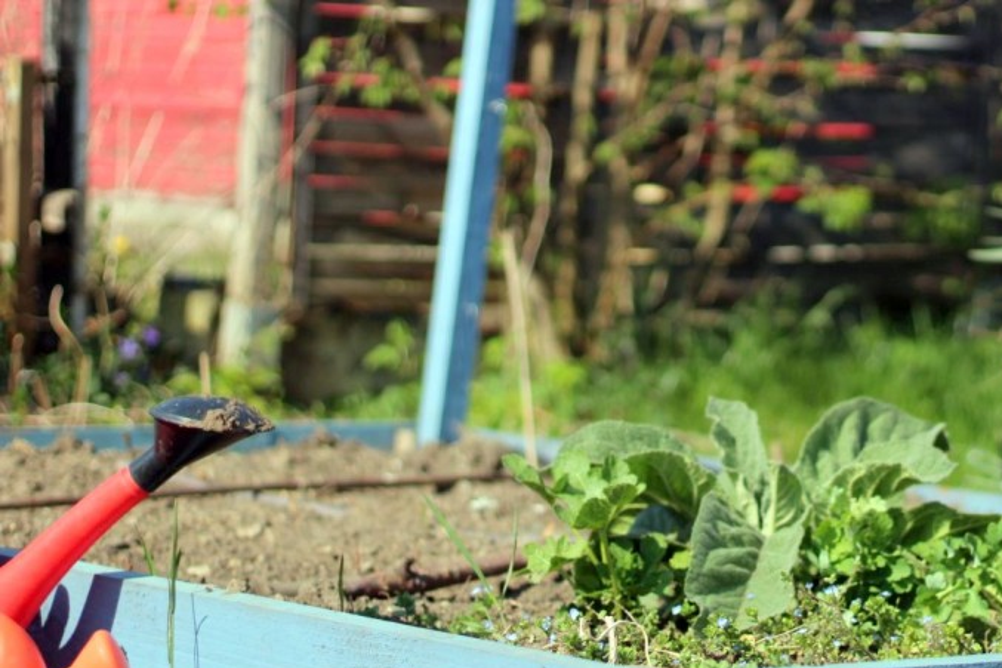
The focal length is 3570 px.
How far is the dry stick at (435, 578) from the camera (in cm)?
534.4
